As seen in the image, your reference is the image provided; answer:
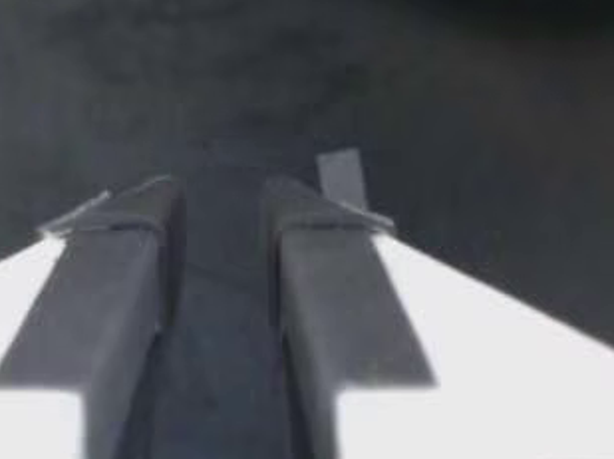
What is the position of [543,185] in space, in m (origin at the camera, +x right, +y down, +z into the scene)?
(0.056, -0.010, 0.305)

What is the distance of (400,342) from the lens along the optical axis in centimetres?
7.8

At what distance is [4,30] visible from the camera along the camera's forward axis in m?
0.316

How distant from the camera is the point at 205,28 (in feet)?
1.034

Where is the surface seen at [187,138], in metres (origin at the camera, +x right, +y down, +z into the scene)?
(-0.029, -0.022, 0.309)

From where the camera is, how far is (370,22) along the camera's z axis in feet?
1.034

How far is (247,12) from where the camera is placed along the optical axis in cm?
31.6

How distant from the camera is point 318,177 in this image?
1.003ft

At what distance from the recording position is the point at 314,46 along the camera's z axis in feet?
1.029

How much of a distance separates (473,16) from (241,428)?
115 mm

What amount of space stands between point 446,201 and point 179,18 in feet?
0.264

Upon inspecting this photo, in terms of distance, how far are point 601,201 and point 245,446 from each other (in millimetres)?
101

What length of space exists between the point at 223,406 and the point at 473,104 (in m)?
0.094

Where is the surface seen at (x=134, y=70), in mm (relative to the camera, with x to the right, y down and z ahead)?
(-43, -40, 313)

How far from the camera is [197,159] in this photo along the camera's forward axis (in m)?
0.307

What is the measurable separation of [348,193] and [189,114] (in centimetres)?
4.4

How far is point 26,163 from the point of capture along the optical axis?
0.308 meters
